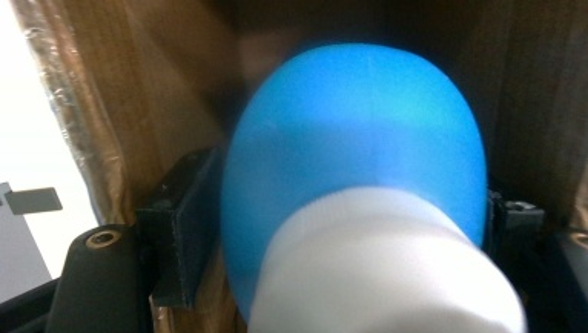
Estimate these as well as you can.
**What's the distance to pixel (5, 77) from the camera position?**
23.6cm

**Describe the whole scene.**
A rounded blue object with a white, cap-like end sits between the black fingers of a gripper. Behind it are the brown walls of what looks like a cardboard box, with shiny clear tape along one edge. A bright white area shows at the left.

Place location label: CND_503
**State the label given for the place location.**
The place location label is CND_503.

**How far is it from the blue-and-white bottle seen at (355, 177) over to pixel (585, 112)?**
4.7cm

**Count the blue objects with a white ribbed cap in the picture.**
There is one blue object with a white ribbed cap.

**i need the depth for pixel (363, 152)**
6.9cm

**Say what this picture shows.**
The picture shows a blue bottle-like object with a white cap between black gripper fingers, in front of brown cardboard.

